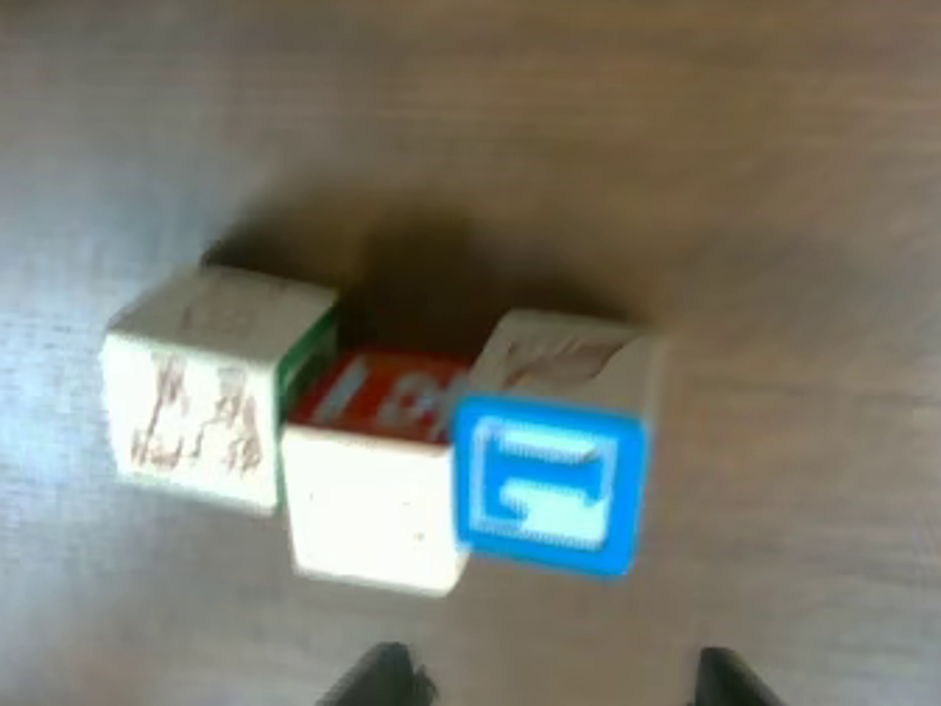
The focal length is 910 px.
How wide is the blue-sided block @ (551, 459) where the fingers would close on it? 3.0 centimeters
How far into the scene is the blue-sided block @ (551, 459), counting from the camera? 14.1 centimeters
